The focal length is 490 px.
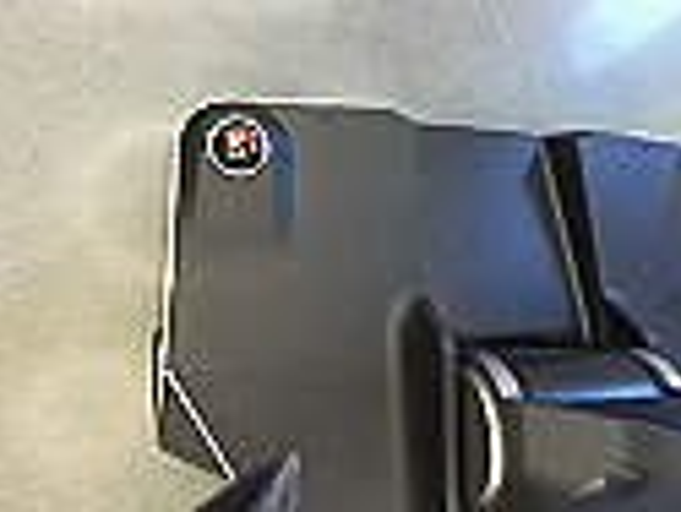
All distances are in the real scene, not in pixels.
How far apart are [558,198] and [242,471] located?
430mm

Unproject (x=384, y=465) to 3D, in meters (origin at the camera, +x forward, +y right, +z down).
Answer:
(0.411, 0.037, 0.175)

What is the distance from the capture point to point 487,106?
2.839ft

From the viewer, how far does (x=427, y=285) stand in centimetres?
45.5

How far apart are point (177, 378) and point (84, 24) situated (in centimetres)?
57.9

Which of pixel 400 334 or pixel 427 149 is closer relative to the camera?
pixel 400 334

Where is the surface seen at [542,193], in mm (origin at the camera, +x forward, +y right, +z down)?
(557, 232, -72)

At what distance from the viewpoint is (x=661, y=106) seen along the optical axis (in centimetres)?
95.8

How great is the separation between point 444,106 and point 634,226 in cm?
42.1

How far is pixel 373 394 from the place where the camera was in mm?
422

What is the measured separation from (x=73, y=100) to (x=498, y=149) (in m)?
0.585

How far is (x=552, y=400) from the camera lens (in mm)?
359

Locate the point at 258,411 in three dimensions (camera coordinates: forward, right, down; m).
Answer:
(0.410, -0.067, 0.128)

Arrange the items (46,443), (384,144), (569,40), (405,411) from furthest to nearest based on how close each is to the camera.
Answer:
(569,40) → (46,443) → (384,144) → (405,411)

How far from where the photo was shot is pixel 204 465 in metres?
0.414

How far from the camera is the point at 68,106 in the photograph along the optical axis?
711 mm

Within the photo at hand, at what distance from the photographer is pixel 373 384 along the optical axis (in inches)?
16.70

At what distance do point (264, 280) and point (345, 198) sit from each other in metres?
0.108

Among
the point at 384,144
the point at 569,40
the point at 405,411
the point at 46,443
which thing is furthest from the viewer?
the point at 569,40

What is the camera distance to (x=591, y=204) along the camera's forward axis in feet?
1.706

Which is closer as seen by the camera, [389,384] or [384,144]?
[389,384]

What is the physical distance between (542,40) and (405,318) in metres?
0.726

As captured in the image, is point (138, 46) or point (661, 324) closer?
point (661, 324)
